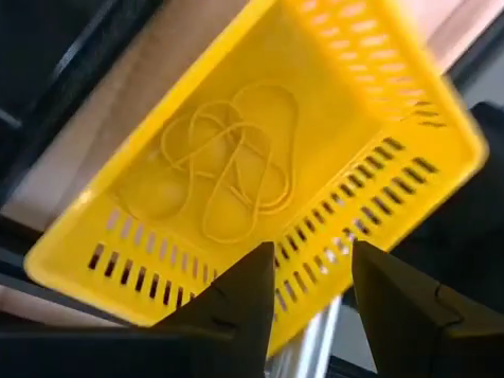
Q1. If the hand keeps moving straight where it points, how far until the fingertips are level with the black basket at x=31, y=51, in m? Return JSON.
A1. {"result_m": 0.049}

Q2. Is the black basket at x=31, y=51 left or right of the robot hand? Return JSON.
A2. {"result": "left"}

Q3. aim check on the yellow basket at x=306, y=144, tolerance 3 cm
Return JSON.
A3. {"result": true}

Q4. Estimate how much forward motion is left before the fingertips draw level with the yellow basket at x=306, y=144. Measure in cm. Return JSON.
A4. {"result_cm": 8.6}

